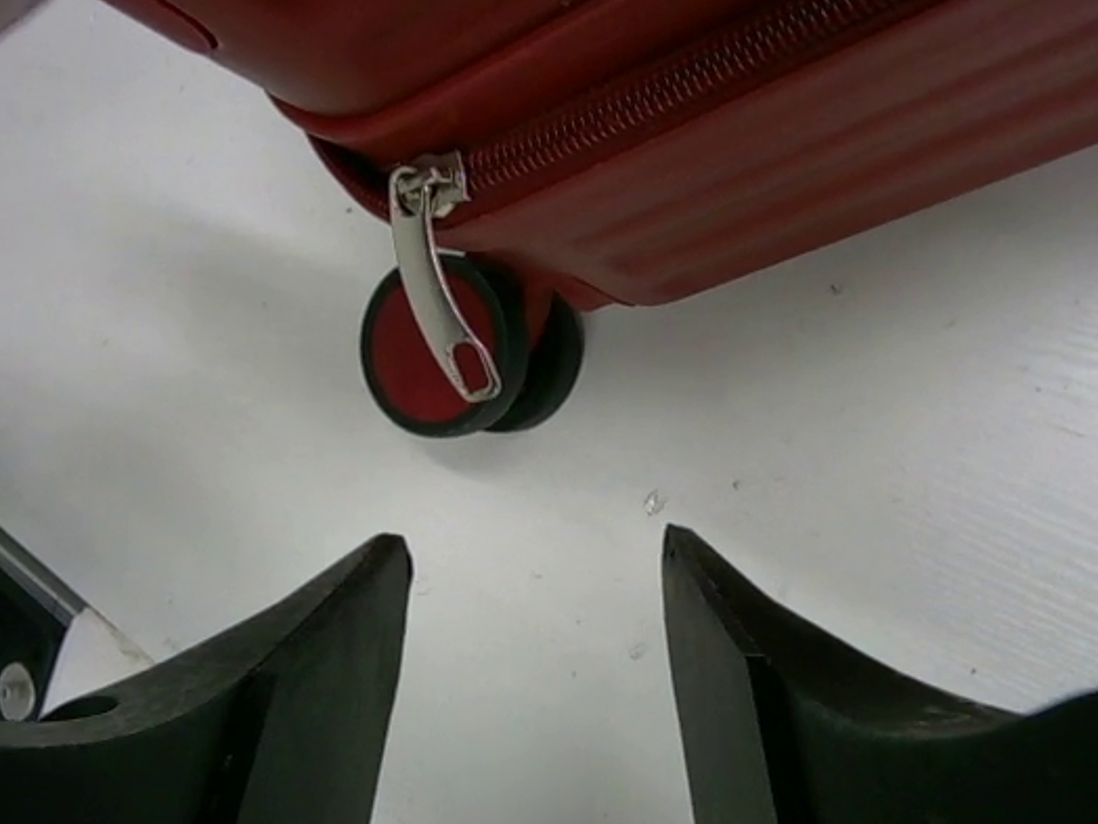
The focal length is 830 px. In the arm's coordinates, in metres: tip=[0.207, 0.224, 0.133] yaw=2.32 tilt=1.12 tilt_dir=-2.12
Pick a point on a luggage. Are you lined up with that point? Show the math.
Luggage: at (635, 116)
Spot straight below the gripper: (732, 562)
Gap right in the image ≈ 0.030 m, after correcting for the viewing angle (in raw pixels, the point is left of the landing spot)
Gap up in the image ≈ 0.068 m
Image right, in the arm's axes = (cos(yaw), sin(yaw)) = (cos(2.32), sin(2.32)) = (-0.681, 0.732)
Image up, in the arm's axes = (-sin(yaw), cos(yaw)) = (-0.732, -0.681)
Move = gap right × image right + gap up × image up = 0.030 × (-0.681, 0.732) + 0.068 × (-0.732, -0.681) = (-0.070, -0.024) m
Goal = tip + move = (0.207, 0.224) + (-0.070, -0.024) = (0.137, 0.200) m
Length of the move = √((-0.070)² + (-0.024)²) = 0.074 m
Lined up (within 0.02 m)? 0.074 ≥ 0.02, so no
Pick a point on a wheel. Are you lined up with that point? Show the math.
Wheel: at (413, 393)
Spot straight below the gripper: (732, 562)
Gap right in the image ≈ -0.079 m
Gap up in the image ≈ 0.052 m
Image right, in the arm's axes = (cos(yaw), sin(yaw)) = (cos(2.32), sin(2.32)) = (-0.681, 0.732)
Image up, in the arm's axes = (-sin(yaw), cos(yaw)) = (-0.732, -0.681)
Move = gap right × image right + gap up × image up = -0.079 × (-0.681, 0.732) + 0.052 × (-0.732, -0.681) = (0.016, -0.093) m
Goal = tip + move = (0.207, 0.224) + (0.016, -0.093) = (0.223, 0.131) m
Length of the move = √(0.016² + (-0.093)²) = 0.094 m
Lined up (within 0.02 m)? 0.094 ≥ 0.02, so no
